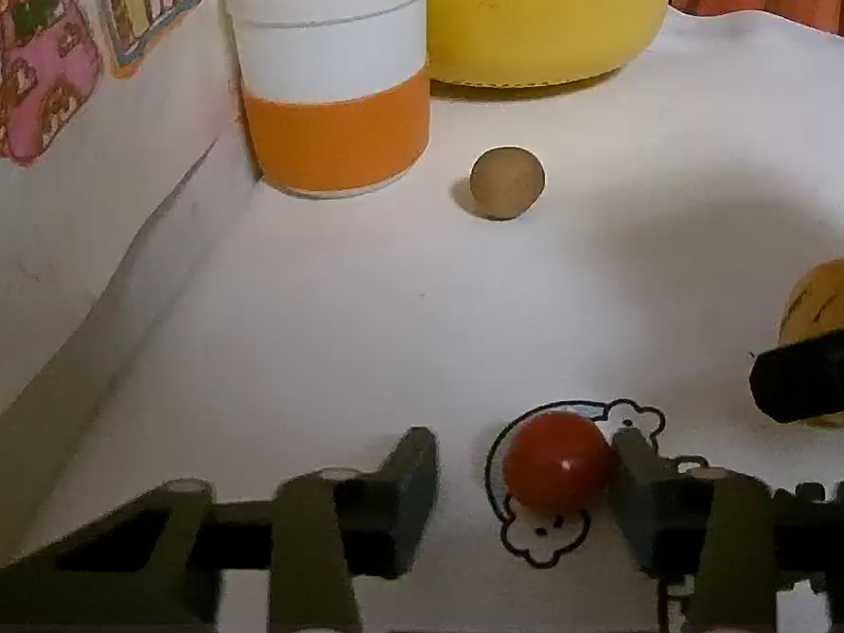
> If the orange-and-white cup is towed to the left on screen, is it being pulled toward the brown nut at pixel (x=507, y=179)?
no
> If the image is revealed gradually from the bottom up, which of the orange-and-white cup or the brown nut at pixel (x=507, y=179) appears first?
the brown nut
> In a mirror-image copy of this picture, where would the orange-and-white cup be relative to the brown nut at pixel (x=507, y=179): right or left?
right
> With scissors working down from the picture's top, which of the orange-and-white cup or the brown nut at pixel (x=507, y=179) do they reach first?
the orange-and-white cup
